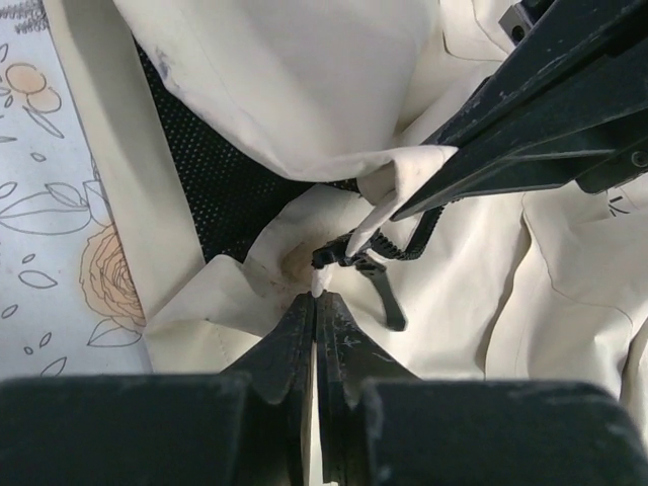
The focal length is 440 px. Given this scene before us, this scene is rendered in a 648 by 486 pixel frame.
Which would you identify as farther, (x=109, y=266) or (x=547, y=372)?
(x=547, y=372)

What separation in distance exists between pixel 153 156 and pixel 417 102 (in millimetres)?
154

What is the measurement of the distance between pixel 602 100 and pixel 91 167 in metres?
0.155

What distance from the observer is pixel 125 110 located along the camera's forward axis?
158 mm

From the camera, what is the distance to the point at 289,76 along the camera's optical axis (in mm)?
179

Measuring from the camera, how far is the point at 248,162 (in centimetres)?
18.5

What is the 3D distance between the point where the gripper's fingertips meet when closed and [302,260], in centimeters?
3.5

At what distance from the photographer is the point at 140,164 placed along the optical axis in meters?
0.157

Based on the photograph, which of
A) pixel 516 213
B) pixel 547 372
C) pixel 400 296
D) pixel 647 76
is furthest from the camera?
pixel 516 213

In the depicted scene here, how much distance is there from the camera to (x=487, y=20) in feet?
1.081

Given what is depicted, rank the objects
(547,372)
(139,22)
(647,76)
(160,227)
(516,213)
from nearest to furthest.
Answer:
(647,76)
(139,22)
(160,227)
(547,372)
(516,213)

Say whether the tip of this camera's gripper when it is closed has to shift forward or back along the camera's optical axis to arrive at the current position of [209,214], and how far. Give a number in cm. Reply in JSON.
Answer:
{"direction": "forward", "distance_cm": 2.0}

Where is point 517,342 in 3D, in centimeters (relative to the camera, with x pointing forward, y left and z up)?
(26.8, -12.1, -6.2)

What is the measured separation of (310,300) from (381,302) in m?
0.081

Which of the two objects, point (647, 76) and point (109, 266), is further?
point (109, 266)

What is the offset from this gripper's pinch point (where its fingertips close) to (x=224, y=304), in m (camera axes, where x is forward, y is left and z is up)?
(0.007, 0.035, -0.002)

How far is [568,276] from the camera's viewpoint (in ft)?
1.049

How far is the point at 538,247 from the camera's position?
0.314 metres

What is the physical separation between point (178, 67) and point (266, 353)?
0.094 meters

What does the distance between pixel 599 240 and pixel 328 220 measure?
0.877ft

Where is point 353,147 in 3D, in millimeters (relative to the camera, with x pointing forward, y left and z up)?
(183, -13, 40)

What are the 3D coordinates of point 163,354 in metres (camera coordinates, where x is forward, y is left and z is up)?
(0.145, 0.054, -0.037)

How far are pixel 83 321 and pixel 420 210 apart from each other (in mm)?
113

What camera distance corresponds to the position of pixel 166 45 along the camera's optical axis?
0.440ft

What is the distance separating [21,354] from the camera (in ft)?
0.412

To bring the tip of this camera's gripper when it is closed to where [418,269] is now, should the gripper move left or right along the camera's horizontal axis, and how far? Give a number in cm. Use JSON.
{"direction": "right", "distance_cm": 5.0}
